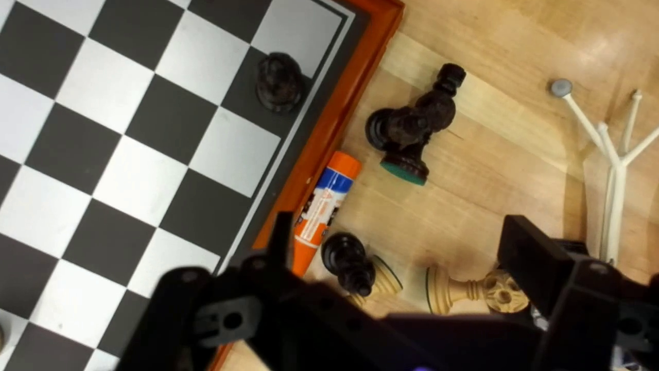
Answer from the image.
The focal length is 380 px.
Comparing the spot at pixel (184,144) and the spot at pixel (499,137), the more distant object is the spot at pixel (499,137).
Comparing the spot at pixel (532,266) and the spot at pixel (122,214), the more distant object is the spot at pixel (122,214).
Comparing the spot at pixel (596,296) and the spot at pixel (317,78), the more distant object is the spot at pixel (317,78).
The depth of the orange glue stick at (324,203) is 231 mm.
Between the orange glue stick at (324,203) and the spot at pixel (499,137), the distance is 131 mm.
